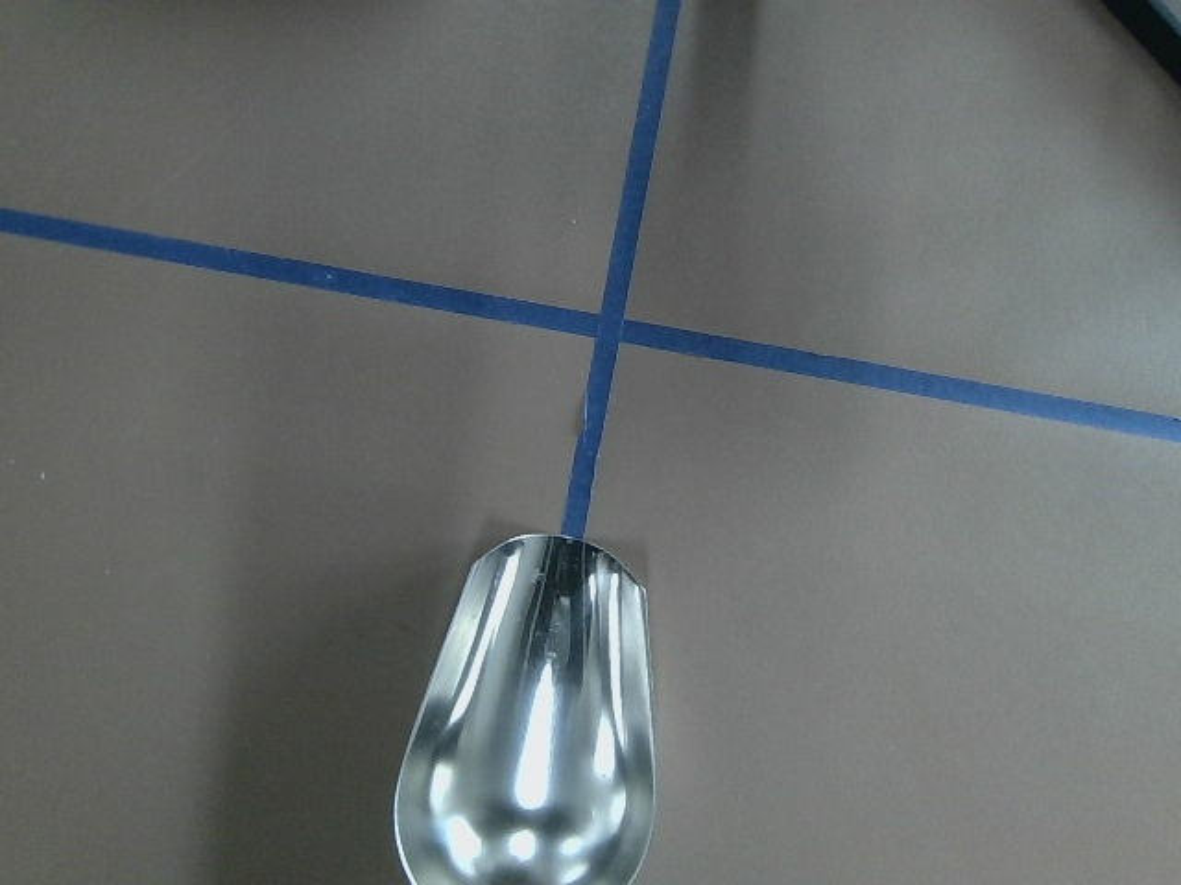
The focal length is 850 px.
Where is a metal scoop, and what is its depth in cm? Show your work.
Location: (526, 782)
Endpoints: (421, 709), (650, 709)
Size in pixels = 650 - 421 = 229 px
Physical size ≈ 9.0 cm
Depth = focal length · physical size / size in pixels = 850 · 9.0 / 229 = 33.4 cm
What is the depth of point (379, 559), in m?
0.35
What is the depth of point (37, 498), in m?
0.35
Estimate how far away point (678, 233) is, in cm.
35.8
